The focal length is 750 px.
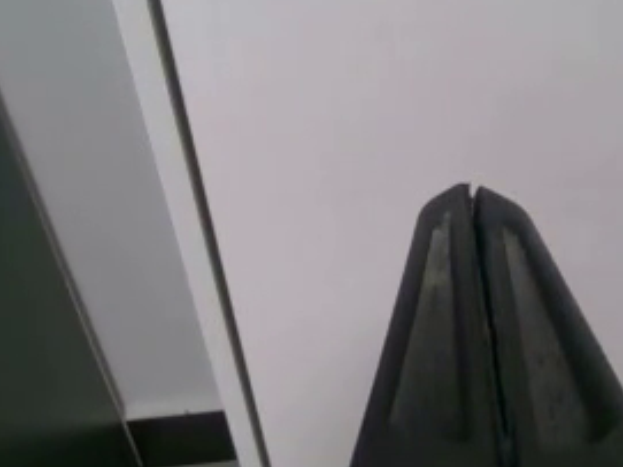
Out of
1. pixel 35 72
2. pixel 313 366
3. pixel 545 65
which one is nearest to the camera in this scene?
pixel 545 65

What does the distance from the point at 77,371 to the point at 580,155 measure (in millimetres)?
490

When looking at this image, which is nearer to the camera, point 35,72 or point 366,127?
point 366,127

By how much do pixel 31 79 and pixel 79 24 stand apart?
55mm

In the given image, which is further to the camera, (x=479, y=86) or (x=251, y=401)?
(x=251, y=401)

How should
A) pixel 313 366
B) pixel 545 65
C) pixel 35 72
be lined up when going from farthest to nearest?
pixel 35 72 > pixel 313 366 > pixel 545 65

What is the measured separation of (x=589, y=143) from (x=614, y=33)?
40mm

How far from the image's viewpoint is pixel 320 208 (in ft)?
0.866

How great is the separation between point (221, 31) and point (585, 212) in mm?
142

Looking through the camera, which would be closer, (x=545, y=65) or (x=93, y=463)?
(x=545, y=65)

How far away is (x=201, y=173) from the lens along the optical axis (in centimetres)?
25.7

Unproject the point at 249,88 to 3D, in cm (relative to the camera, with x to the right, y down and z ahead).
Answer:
(-1.8, -4.5, 23.7)

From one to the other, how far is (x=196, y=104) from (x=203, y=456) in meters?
0.581

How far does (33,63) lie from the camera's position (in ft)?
1.711

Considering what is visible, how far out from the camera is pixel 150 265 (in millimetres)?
623

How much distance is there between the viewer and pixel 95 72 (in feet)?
1.720

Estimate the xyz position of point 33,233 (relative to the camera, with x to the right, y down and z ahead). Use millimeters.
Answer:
(-199, 0, 572)

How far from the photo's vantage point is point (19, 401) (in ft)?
1.731

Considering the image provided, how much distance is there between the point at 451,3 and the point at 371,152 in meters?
0.056

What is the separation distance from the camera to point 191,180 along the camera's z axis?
0.853 ft

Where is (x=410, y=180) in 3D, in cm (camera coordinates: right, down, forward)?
(3.5, -1.8, 25.7)

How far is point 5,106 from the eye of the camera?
54.3 centimetres

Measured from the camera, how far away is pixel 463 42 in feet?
0.742
